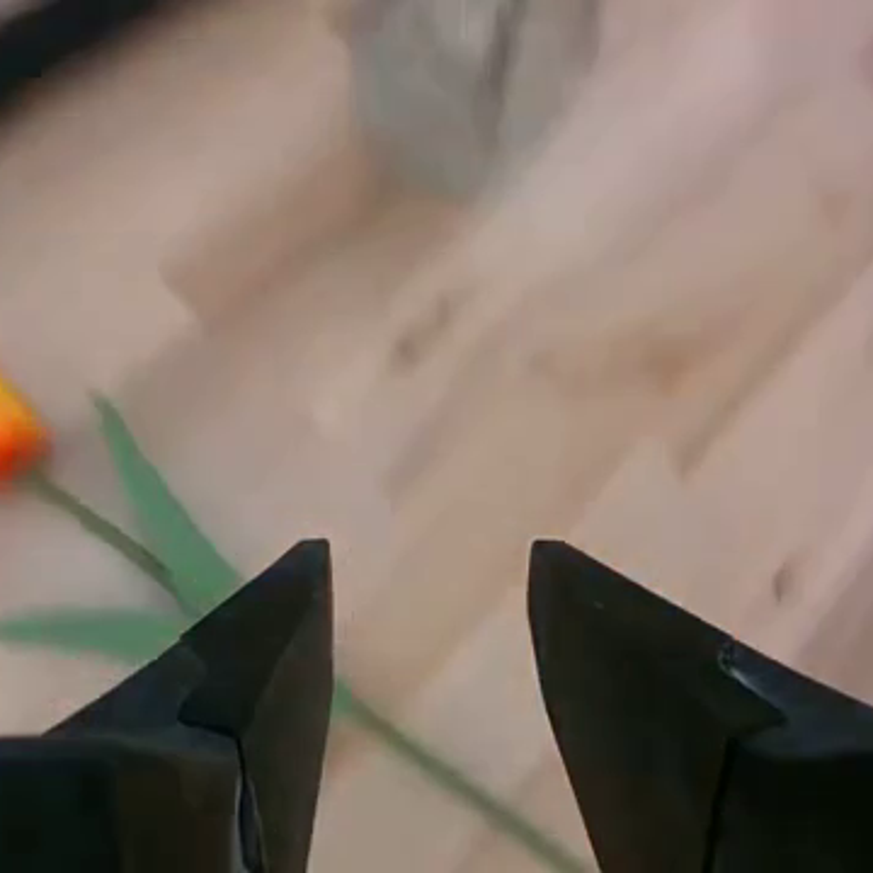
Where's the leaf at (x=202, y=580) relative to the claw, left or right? left
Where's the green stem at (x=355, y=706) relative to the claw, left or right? left
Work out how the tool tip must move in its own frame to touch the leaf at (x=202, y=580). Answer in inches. 2.3 to the left, then 2.5 down, then 4.4 forward
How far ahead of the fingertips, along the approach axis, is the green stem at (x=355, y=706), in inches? 4.0
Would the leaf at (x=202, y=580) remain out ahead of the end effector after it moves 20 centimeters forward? No
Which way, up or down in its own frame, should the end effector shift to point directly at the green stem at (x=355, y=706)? down
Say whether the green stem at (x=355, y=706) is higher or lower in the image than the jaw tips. Lower
